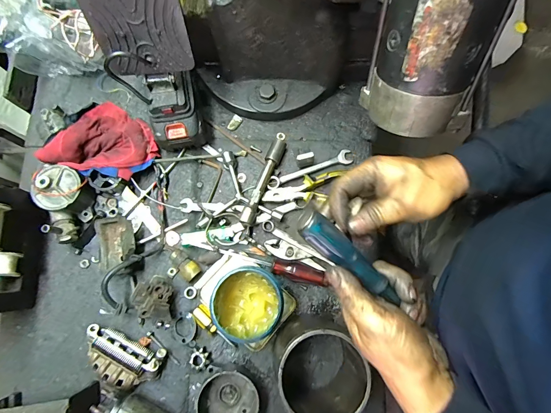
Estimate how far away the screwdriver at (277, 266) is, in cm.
47.8
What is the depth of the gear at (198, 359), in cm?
45.0
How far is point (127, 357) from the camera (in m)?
0.422
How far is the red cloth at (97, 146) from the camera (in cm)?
48.9
